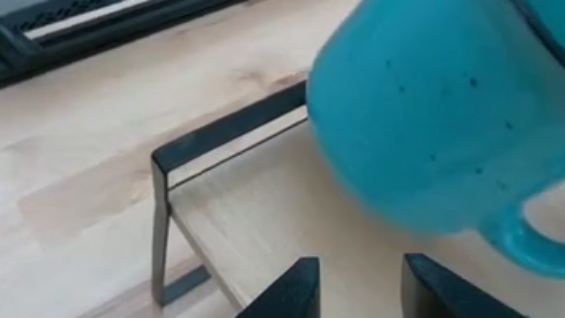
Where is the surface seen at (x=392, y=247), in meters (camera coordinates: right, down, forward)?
(0.051, 0.041, 0.241)

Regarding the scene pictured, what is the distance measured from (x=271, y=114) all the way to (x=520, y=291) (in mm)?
144

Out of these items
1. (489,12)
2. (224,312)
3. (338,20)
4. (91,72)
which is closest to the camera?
(489,12)

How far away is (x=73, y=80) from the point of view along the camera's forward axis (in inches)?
17.06

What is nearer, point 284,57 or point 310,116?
point 310,116

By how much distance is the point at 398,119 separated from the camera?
171 millimetres

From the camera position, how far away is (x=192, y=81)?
0.456m

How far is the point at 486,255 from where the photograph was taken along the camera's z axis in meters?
0.249

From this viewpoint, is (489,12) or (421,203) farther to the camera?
(421,203)

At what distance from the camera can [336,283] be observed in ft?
0.742

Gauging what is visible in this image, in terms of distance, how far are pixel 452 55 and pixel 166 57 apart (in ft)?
1.155

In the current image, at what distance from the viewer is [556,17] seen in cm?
20.3

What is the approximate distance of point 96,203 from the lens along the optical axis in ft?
1.255

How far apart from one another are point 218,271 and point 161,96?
0.834 ft

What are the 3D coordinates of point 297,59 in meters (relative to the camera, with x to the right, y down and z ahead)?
(0.015, -0.092, 0.495)

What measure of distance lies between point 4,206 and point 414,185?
0.995ft

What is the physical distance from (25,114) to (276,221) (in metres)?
0.265

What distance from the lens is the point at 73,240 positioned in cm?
36.5

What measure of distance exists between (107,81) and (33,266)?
162 millimetres

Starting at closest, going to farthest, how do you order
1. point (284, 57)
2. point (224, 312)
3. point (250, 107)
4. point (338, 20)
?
1. point (250, 107)
2. point (224, 312)
3. point (284, 57)
4. point (338, 20)

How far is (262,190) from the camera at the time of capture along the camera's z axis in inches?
9.53

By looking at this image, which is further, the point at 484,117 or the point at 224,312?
the point at 224,312

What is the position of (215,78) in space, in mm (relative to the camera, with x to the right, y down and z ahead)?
(-57, -69, 463)
